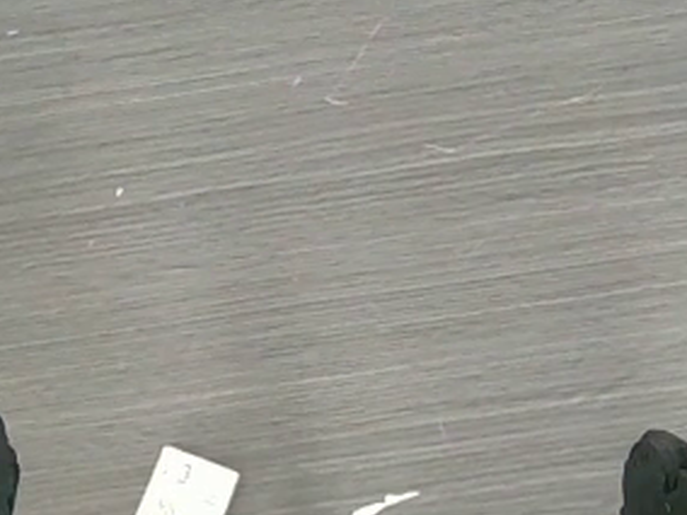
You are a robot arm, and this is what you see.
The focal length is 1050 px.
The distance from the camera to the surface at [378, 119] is 17.0 in.
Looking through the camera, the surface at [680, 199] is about 16.4 in away.
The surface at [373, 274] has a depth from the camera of 16.1 in.
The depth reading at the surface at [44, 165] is 17.0 in.
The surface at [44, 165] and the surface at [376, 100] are 5.5 in apart.
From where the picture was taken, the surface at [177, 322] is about 16.0 in away.
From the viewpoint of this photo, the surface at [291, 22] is 17.7 in away.
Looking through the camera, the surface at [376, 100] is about 17.2 in away.
